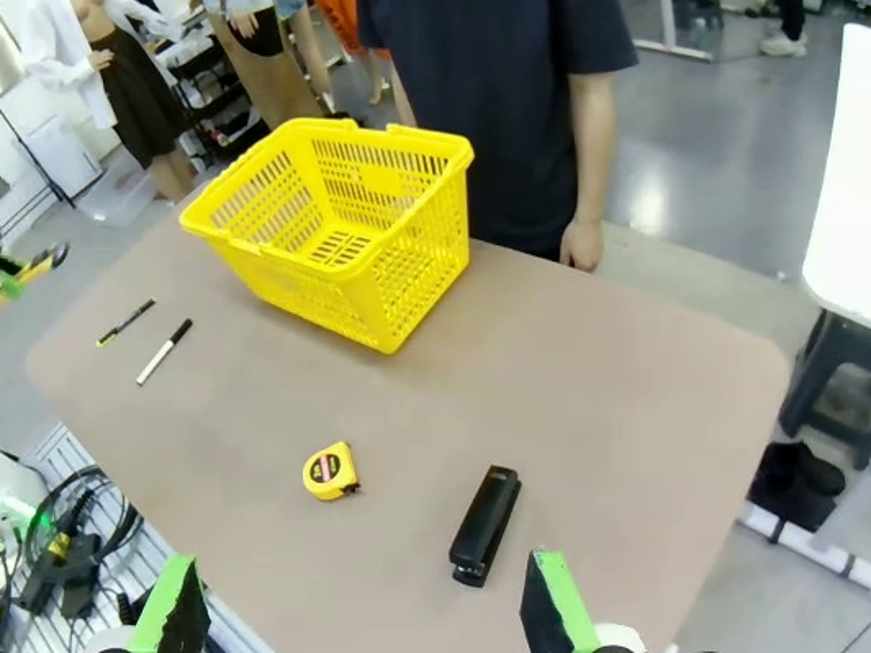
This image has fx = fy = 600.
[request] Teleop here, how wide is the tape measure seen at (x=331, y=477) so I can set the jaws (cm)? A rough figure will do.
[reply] 6 centimeters
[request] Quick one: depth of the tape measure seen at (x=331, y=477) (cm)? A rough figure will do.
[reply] 66 centimeters
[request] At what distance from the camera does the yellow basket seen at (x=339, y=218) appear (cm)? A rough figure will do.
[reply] 95 centimeters
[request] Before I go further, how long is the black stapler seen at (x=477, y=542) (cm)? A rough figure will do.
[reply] 12 centimeters
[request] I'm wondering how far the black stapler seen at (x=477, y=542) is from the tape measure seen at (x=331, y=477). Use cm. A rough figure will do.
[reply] 19 centimeters
